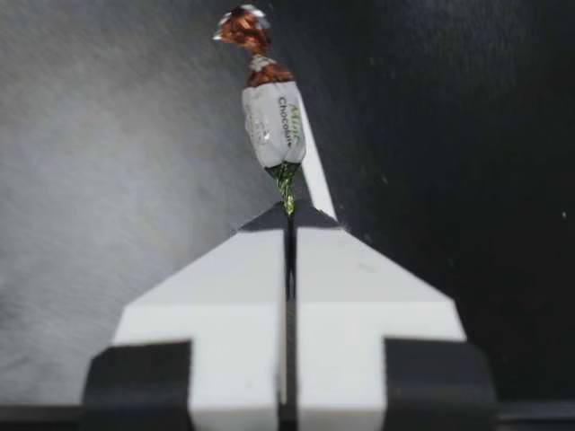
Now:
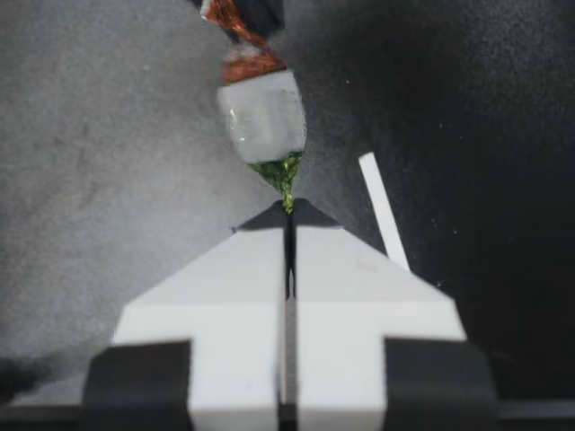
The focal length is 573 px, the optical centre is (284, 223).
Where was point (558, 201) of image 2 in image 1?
[494, 150]
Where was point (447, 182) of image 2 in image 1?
[380, 127]
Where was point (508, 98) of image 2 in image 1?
[447, 36]
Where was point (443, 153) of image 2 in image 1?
[376, 95]
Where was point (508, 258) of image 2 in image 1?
[441, 209]
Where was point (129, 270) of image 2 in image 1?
[29, 220]
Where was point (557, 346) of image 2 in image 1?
[486, 302]
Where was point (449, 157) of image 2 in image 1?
[383, 100]
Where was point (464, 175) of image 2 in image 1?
[398, 120]
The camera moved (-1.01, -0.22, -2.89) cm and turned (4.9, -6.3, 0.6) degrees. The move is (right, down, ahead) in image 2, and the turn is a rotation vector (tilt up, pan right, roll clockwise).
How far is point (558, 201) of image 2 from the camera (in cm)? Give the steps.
Same point in image 1: (494, 150)
Lens distortion: small
Without the rotation = (494, 150) rotated by (-4.9, 6.3, -0.6) degrees = (566, 195)
Shift in x = 566 − 558 = 8 px, too small to triangulate
Estimated depth ≈ 30.2 cm
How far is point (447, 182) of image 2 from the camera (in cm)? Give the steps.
Same point in image 1: (380, 127)
Lens distortion: small
Without the rotation = (380, 127) rotated by (-4.9, 6.3, -0.6) degrees = (444, 174)
Shift in y = 174 − 182 = -8 px, too small to triangulate
Estimated depth ≈ 32.0 cm
